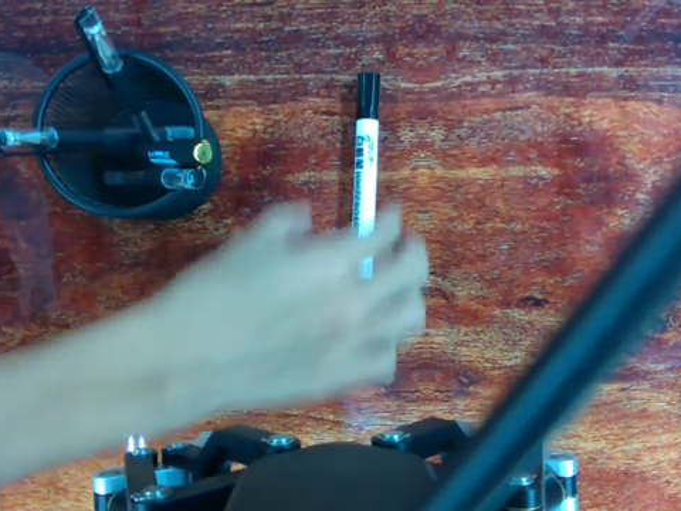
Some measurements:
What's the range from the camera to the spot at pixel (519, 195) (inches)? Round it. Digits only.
18
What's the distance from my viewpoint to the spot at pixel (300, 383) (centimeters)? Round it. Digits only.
28
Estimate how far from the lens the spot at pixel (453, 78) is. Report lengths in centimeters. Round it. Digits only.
45
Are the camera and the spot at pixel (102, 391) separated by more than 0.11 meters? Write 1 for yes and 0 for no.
1
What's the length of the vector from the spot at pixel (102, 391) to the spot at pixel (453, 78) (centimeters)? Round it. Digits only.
32
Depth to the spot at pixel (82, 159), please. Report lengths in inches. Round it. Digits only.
15
